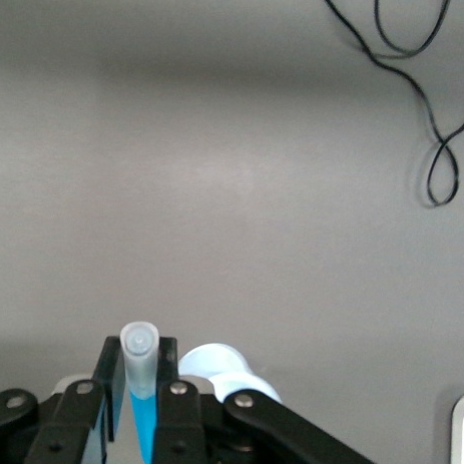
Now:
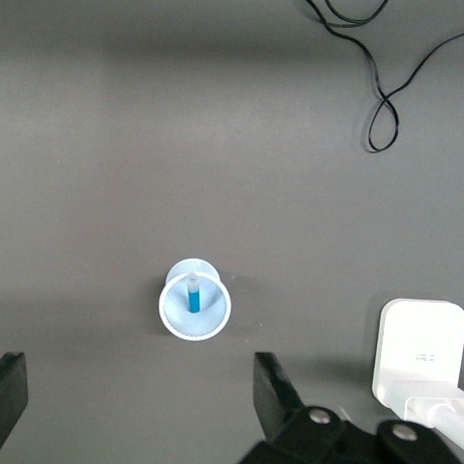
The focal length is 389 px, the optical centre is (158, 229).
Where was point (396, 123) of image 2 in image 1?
[455, 173]
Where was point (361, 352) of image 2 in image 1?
out of view
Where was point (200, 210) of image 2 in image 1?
[222, 279]
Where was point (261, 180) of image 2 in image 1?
[298, 240]
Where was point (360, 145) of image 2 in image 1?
[415, 198]
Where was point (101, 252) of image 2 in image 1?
[86, 336]
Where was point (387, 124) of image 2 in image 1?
[446, 173]
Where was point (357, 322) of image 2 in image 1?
[424, 425]
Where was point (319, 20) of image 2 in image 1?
[360, 48]
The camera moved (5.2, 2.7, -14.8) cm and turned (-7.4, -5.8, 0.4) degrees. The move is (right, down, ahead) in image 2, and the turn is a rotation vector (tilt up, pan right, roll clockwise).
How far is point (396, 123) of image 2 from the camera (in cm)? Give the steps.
Match in image 1: (455, 173)
Lens distortion: too large to triangulate
Depth by eye ≈ 55.0 cm
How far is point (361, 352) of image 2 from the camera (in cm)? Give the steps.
Match in image 1: out of view, so can't triangulate
Depth by eye ≈ 59.1 cm
